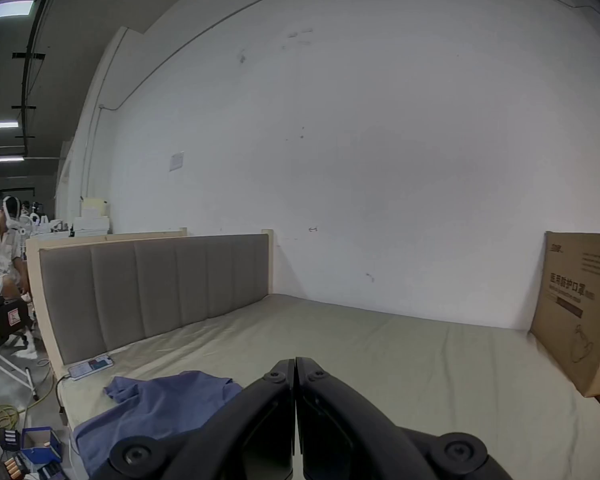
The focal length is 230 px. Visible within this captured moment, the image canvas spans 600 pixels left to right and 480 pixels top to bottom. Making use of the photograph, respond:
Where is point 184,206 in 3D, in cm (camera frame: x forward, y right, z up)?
(178.8, -98.8, 30.1)

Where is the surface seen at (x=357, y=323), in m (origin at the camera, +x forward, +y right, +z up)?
(0.910, 0.247, -0.355)

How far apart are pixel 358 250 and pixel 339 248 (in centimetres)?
10.6

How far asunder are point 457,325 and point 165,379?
1.143m

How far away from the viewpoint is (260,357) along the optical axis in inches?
24.57

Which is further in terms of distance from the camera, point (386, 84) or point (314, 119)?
point (314, 119)

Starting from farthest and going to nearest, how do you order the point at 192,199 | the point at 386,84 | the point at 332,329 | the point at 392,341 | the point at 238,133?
the point at 192,199 → the point at 238,133 → the point at 386,84 → the point at 332,329 → the point at 392,341

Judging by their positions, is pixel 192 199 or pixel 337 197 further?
pixel 192 199

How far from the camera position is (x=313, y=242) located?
4.123 ft

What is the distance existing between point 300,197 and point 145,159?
2.130m

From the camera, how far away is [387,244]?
42.18 inches

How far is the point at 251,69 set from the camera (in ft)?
4.730

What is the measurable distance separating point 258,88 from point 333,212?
1.082 m

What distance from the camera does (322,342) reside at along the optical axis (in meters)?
0.742

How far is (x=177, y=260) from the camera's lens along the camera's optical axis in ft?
2.566

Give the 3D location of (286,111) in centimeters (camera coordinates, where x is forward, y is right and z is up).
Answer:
(130.9, -8.5, 81.6)

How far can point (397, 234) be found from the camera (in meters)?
1.048

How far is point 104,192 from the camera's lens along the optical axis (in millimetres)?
2912

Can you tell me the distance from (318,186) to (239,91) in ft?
3.474

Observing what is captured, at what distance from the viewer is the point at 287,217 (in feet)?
4.357

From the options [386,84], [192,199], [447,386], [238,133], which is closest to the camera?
[447,386]

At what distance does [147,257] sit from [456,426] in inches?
39.62

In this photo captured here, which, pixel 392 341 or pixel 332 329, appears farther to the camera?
pixel 332 329
